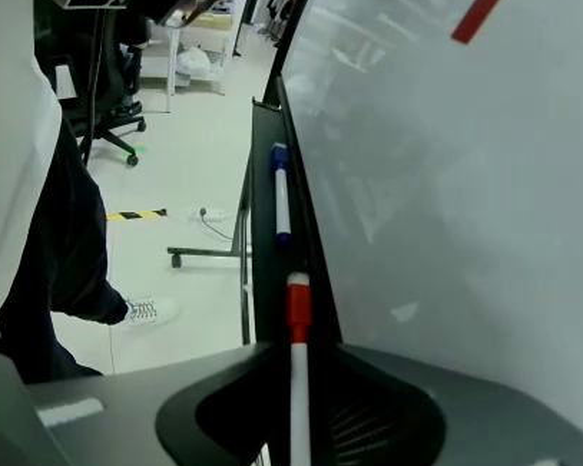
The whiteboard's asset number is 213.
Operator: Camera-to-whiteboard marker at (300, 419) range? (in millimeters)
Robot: 94
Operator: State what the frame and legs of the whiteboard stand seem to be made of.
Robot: They seem to be made of dark metal.
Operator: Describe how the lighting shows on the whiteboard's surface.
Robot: The room is brightly lit, and the glossy board shows some pale reflections.
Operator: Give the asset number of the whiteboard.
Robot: 213
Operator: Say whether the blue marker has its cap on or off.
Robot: The blue marker has its cap on.
